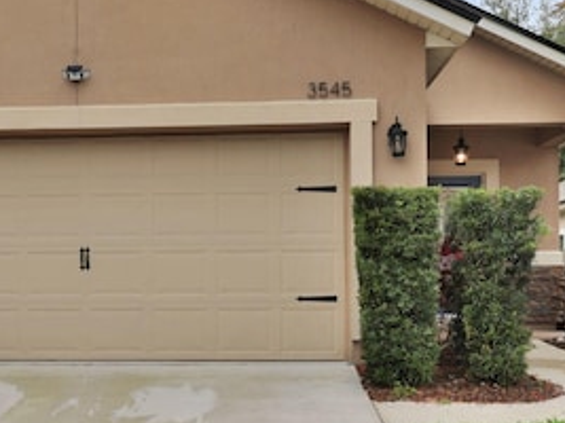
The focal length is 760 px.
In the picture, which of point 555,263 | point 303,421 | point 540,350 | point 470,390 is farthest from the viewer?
point 555,263

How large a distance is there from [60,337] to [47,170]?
5.78 feet

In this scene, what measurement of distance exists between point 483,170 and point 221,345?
7.52m

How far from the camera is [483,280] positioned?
23.0ft

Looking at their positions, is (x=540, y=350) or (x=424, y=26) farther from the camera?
(x=540, y=350)

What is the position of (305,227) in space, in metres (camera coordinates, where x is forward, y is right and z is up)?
(7.90, 0.21, -0.15)

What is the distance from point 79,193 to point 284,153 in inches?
86.1

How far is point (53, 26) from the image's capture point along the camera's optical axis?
291 inches

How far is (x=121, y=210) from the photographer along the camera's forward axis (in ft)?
25.5

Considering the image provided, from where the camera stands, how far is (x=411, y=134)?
774cm

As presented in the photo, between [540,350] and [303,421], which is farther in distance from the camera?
[540,350]

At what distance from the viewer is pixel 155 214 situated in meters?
7.80

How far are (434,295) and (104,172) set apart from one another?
136 inches

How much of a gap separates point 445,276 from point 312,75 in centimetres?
230

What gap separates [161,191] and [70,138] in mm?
1121

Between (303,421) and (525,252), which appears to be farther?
(525,252)

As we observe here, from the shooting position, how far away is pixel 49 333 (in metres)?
7.70

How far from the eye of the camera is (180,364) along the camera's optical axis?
7741mm

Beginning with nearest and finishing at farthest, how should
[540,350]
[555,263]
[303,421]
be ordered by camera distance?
[303,421]
[540,350]
[555,263]

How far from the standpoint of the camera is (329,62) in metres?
7.68

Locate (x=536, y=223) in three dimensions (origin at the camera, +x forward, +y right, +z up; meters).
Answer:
(7.18, 2.18, -0.09)

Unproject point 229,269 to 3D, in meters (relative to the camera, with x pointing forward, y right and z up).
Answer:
(7.83, -0.56, -0.59)

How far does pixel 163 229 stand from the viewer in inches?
307
